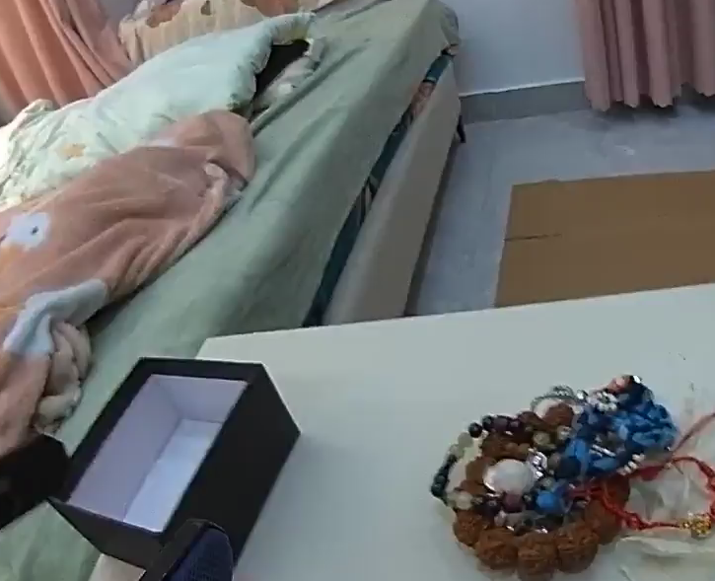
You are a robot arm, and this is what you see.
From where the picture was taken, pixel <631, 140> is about 1476mm away.
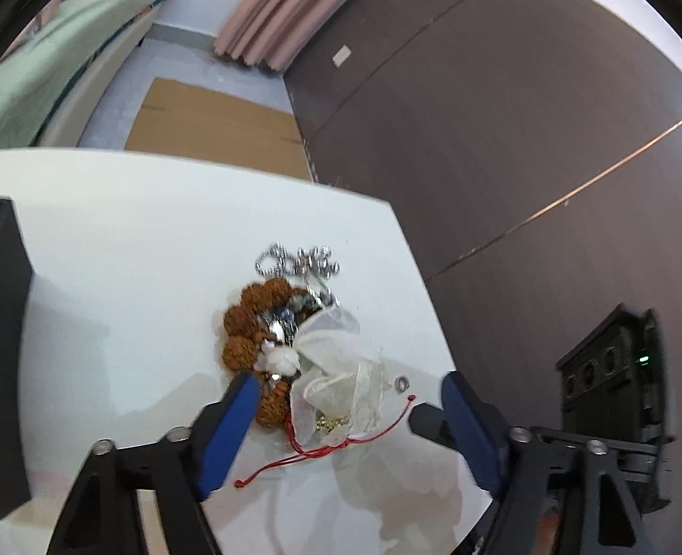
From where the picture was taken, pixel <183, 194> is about 177mm away.
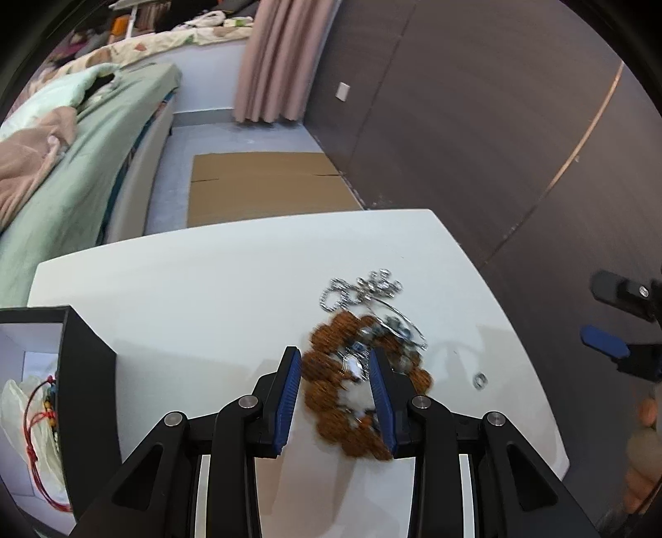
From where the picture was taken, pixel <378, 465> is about 126mm away.
